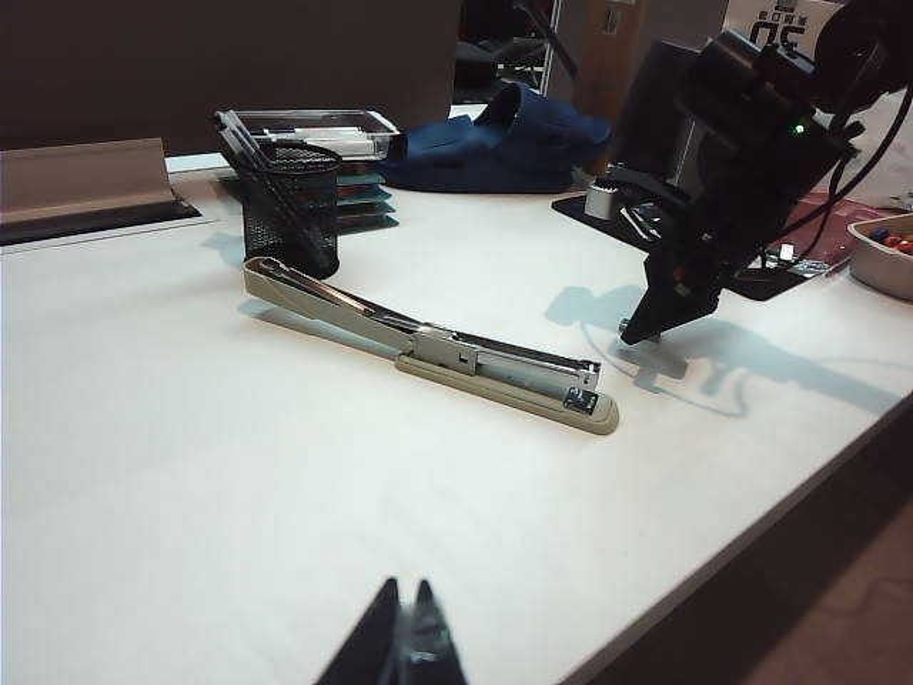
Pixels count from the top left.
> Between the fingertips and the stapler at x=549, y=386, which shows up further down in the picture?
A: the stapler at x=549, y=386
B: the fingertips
B
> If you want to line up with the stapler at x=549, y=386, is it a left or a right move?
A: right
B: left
A
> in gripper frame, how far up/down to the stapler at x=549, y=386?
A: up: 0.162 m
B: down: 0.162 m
B
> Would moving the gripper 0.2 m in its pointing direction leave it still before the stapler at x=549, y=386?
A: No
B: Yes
B
